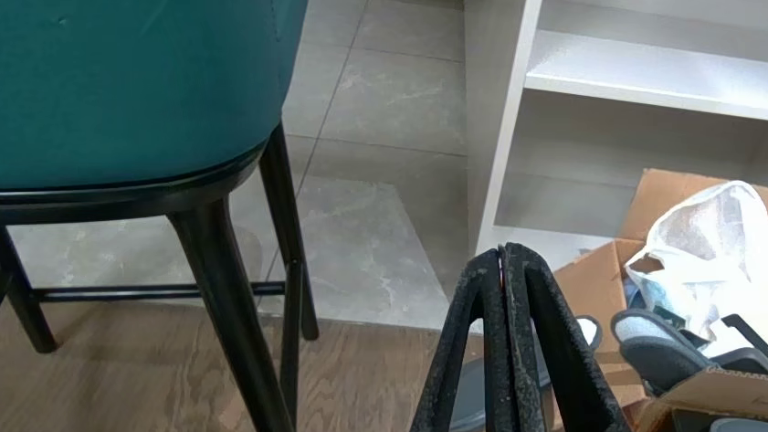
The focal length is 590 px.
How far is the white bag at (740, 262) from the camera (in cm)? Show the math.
Actual size ≈ 18.5 cm
Endpoints: (701, 336), (767, 212)
Size in pixels = √((767 − 701)² + (336 − 212)²) = 140 px
Depth = focal length × actual size / size in pixels = 590 × 18.5 / 140 = 78.0 cm
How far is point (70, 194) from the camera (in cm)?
33.3
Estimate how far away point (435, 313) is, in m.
1.06
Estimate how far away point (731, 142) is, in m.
1.20
